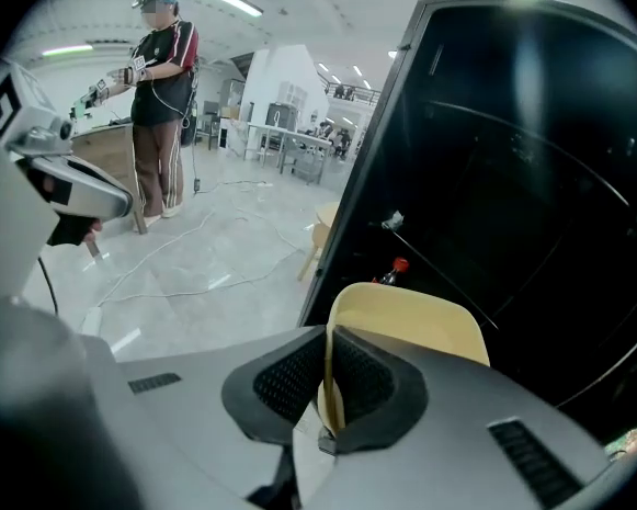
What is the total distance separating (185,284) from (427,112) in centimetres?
110.0

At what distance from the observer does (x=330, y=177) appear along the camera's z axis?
2956mm

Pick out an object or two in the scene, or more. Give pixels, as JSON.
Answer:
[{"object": "dark fridge", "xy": [507, 191]}, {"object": "container", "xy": [412, 328]}, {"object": "person", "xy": [162, 104]}]

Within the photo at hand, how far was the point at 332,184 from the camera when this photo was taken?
2872mm

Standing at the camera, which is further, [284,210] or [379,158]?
[284,210]

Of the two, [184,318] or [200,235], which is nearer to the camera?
[184,318]

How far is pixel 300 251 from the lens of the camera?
124.4cm

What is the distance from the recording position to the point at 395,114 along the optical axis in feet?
0.496

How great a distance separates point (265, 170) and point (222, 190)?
4.379 ft

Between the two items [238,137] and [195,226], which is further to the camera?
[238,137]

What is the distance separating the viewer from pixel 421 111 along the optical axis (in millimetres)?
150

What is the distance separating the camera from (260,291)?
0.882 metres

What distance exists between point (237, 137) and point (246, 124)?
1.139 feet

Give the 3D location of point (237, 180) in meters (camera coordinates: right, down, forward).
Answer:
(-1.139, -1.020, 2.081)

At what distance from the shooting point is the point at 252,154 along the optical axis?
3257mm

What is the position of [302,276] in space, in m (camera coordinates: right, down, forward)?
(-0.101, 0.134, 1.007)

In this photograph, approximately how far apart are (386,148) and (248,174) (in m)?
2.761

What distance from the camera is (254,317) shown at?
2.472ft
